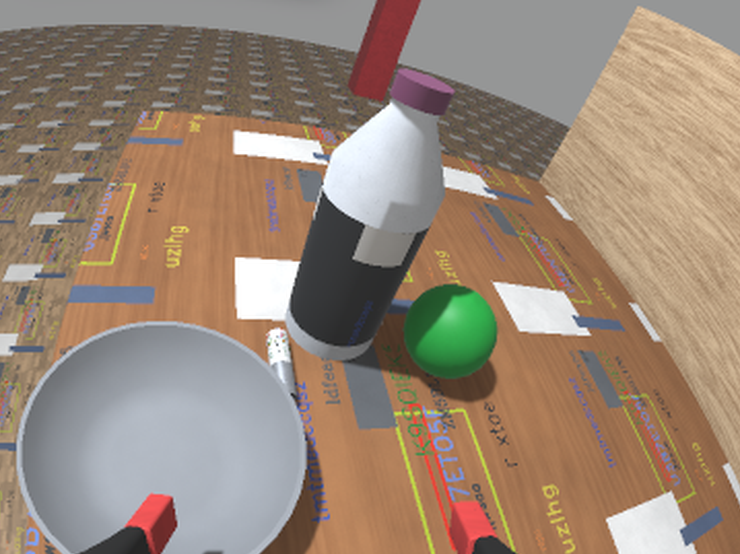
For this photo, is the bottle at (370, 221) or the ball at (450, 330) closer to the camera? bottle
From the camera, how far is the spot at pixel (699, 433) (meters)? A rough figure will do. 0.38
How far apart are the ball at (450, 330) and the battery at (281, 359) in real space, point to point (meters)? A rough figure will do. 0.11
